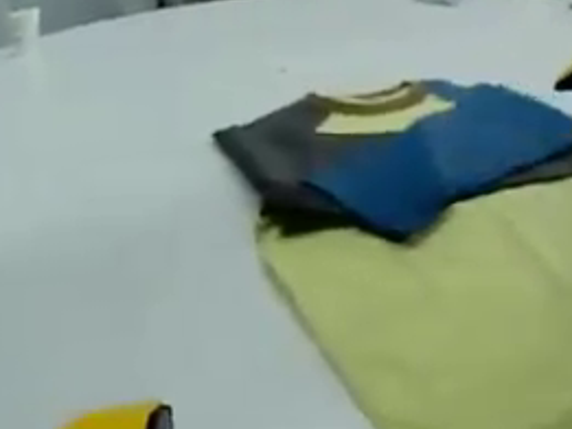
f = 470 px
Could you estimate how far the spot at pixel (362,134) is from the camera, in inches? 15.7 inches
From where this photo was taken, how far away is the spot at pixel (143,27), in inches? 32.7 inches
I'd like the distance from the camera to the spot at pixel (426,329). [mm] 223 millimetres
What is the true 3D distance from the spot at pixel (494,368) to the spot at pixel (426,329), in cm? 4.0 centimetres
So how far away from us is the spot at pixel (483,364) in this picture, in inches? 7.9 inches
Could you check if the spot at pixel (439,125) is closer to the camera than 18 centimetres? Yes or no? no
